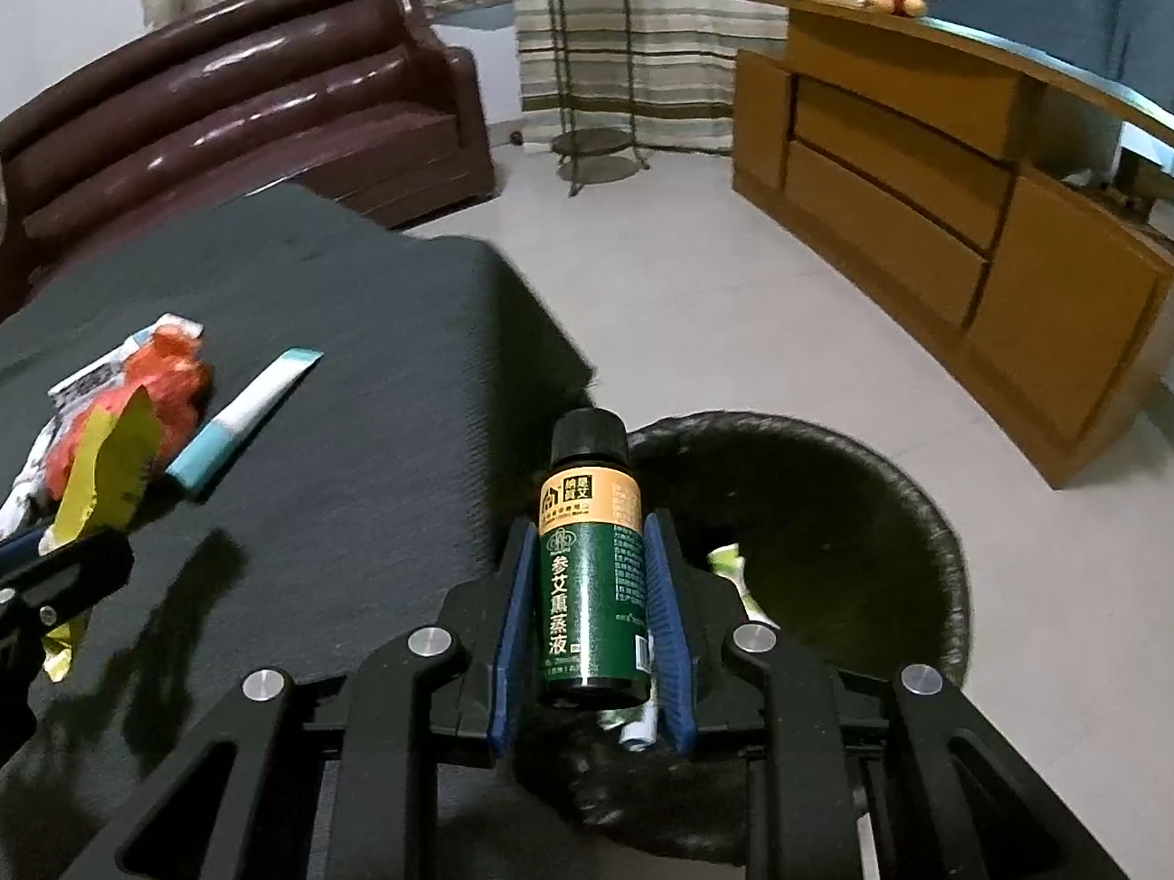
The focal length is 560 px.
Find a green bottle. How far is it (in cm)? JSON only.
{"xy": [590, 577], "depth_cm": 9.6}
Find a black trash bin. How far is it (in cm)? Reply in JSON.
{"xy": [898, 514], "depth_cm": 24.8}
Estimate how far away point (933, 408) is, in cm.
92.2
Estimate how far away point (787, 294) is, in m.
1.222
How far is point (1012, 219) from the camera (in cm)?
68.9
